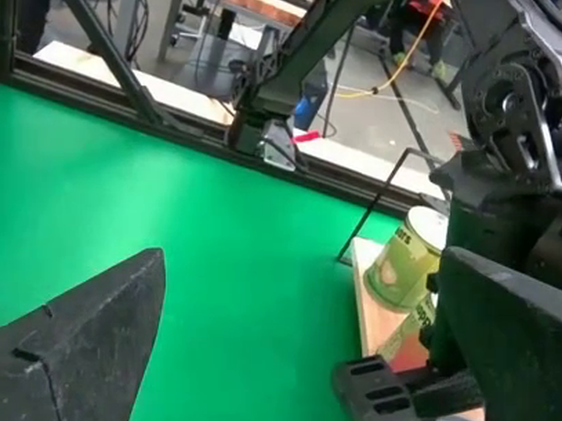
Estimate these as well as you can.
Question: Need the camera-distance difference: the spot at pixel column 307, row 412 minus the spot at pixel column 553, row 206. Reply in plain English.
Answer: The spot at pixel column 307, row 412 is 196 mm farther back.

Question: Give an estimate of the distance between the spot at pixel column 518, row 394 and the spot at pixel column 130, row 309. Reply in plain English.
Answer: The distance is about 72 mm.

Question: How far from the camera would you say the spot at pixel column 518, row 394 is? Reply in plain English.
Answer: Somewhere near 82 mm.

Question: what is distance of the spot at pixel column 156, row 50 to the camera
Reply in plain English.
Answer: About 2496 mm.

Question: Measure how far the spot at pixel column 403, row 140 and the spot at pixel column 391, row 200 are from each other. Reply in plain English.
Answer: Around 2605 mm.

